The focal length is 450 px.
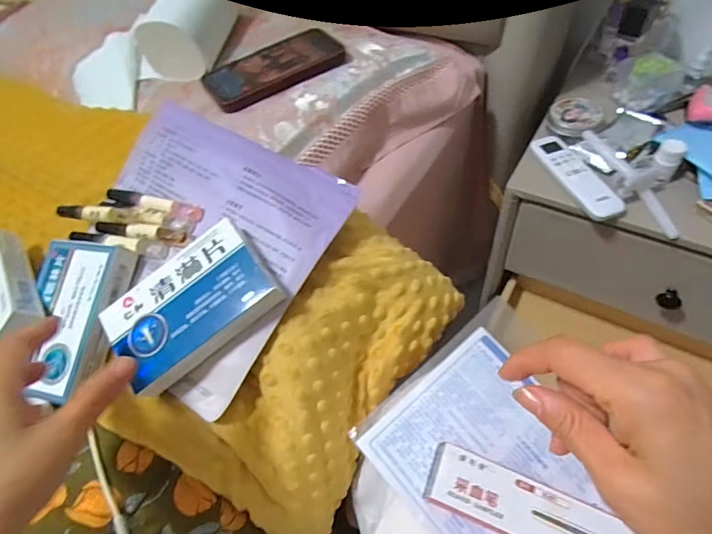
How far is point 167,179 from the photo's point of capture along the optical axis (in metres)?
0.44

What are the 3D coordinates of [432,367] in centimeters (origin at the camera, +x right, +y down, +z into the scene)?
(6.1, 8.0, 36.2)

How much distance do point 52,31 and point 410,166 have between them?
0.59 metres

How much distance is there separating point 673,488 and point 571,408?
0.157 feet

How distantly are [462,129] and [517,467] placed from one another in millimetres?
516

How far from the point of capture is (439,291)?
0.45 m

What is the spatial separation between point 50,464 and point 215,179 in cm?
26.5

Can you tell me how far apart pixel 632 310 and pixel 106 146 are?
36.57 inches

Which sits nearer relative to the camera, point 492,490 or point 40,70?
point 492,490

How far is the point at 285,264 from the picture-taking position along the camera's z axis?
1.264 feet

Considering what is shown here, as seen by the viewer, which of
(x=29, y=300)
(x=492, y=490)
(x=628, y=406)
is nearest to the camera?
(x=628, y=406)

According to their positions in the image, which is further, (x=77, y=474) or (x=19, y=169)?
(x=19, y=169)

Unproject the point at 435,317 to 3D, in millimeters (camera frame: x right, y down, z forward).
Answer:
(78, 49, 444)

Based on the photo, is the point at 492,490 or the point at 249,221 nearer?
the point at 492,490

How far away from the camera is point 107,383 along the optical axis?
0.27 m

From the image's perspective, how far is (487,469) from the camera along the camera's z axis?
0.30 metres

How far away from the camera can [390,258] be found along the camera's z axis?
427mm

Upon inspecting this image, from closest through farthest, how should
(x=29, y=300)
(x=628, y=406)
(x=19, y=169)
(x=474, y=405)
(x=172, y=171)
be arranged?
1. (x=628, y=406)
2. (x=474, y=405)
3. (x=29, y=300)
4. (x=172, y=171)
5. (x=19, y=169)

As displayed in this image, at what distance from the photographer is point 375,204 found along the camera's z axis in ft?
1.78

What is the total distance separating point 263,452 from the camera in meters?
0.39

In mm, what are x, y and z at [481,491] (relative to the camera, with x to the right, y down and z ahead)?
(83, 148, 298)

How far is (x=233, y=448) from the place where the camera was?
37.7 centimetres

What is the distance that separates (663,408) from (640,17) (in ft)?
2.06
